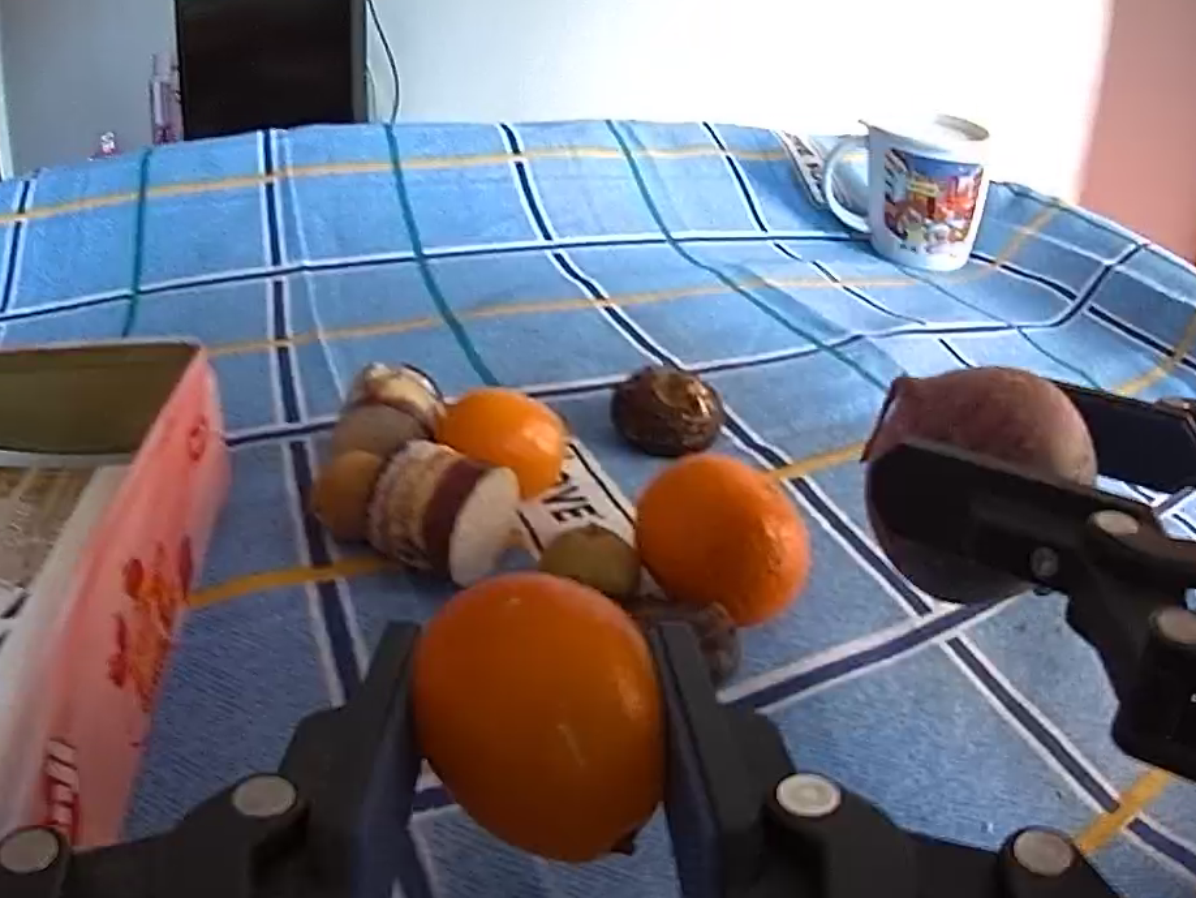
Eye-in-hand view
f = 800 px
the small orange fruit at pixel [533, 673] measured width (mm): 32
